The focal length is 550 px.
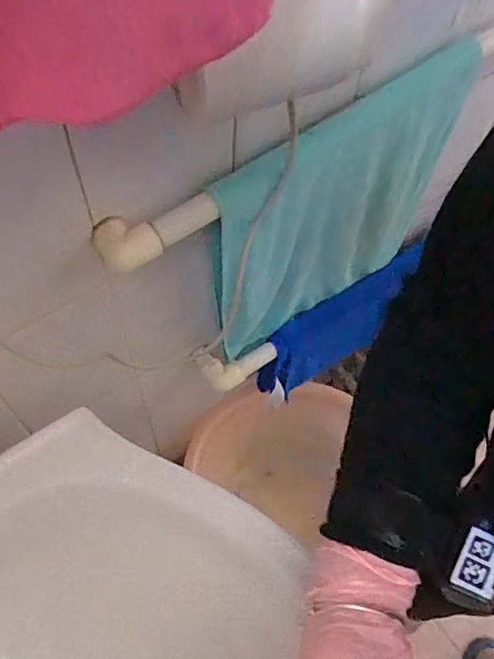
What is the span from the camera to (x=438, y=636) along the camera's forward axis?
0.327m

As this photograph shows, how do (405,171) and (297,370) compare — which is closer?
(405,171)

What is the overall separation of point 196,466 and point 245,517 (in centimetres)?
50.4

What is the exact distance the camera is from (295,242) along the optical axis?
2.251ft

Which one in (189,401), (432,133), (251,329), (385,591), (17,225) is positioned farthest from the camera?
(189,401)

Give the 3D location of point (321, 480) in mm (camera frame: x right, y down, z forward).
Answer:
(143, 290, 1026)

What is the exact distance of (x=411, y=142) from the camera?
0.679 metres

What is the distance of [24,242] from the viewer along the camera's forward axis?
46.3cm

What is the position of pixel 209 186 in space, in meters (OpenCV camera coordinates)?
(-0.035, -0.127, 0.530)

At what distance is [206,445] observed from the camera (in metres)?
0.979

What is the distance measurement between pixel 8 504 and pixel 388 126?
1.773 ft

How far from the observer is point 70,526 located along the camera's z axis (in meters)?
0.484

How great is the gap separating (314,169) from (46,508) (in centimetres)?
42.7

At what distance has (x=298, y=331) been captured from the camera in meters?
0.847

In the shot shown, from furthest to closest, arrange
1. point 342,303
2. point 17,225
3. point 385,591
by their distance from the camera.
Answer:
point 342,303, point 17,225, point 385,591

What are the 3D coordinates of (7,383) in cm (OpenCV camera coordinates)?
(-24.8, 5.7, 55.4)

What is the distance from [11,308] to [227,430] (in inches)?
21.79

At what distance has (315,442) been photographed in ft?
3.357

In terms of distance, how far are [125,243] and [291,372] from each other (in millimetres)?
453

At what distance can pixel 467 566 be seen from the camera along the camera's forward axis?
32.4 centimetres

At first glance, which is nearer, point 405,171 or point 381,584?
point 381,584

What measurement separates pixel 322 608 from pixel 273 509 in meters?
0.706

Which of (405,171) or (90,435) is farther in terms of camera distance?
(405,171)
